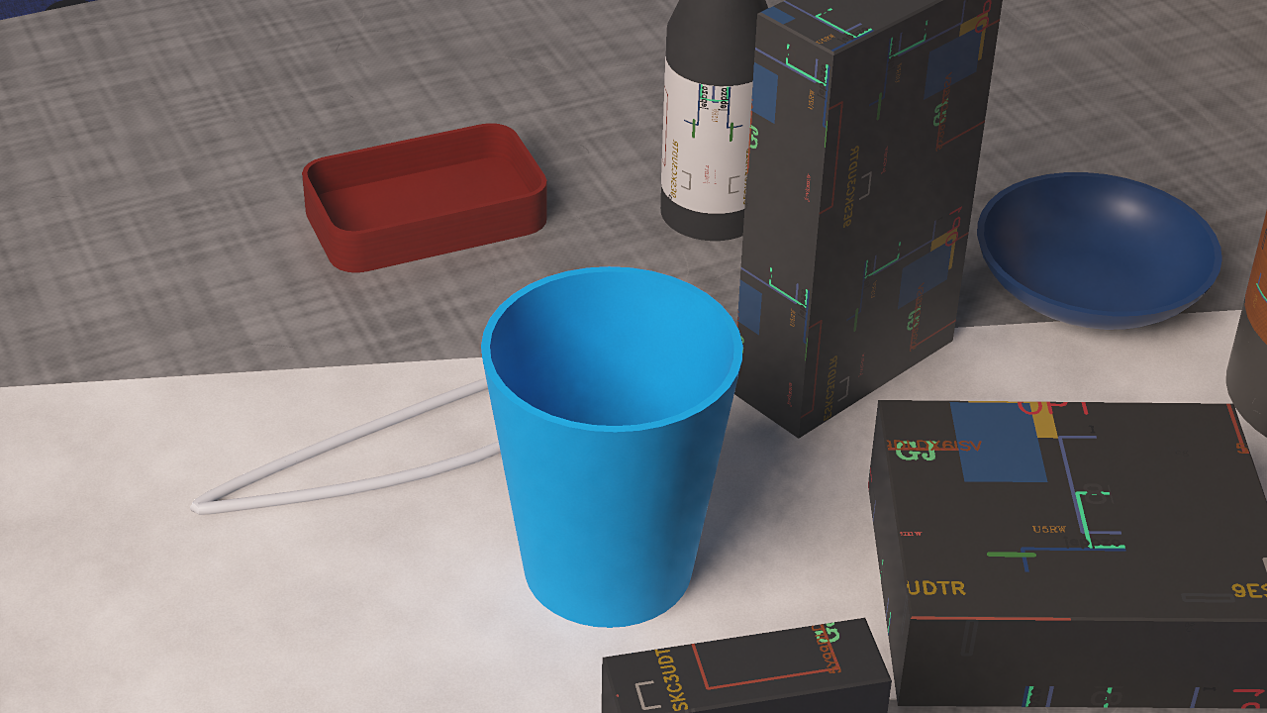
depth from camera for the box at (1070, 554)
The box at (1070, 554) sits about 29.6 inches away.
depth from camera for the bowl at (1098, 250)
The bowl at (1098, 250) sits about 37.8 inches away.
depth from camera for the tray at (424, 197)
The tray at (424, 197) sits about 38.7 inches away.
